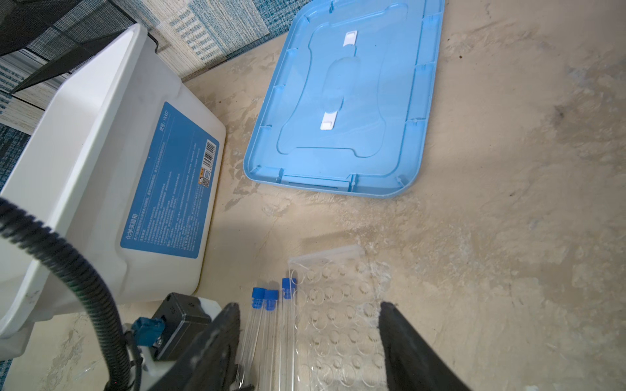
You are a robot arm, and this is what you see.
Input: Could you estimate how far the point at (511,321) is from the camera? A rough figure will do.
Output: 0.17 m.
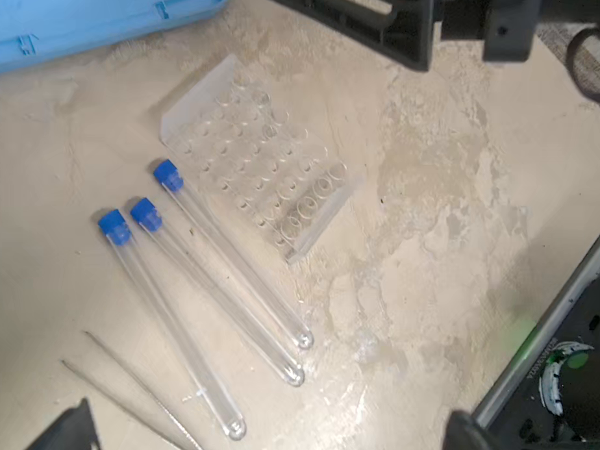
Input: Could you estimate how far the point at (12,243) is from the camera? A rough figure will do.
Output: 0.27 m.
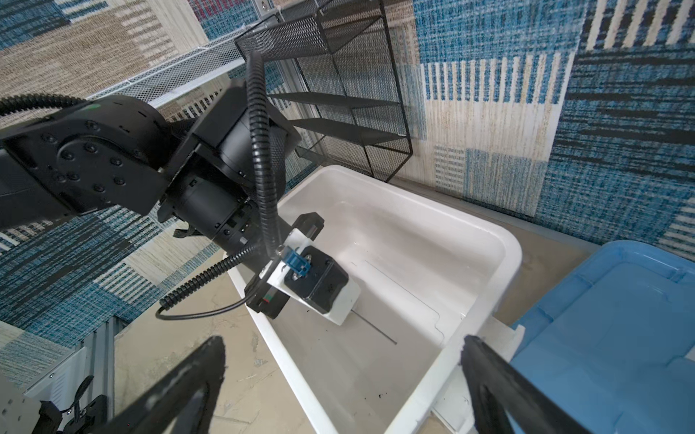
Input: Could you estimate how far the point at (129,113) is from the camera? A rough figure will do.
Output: 0.19 m.
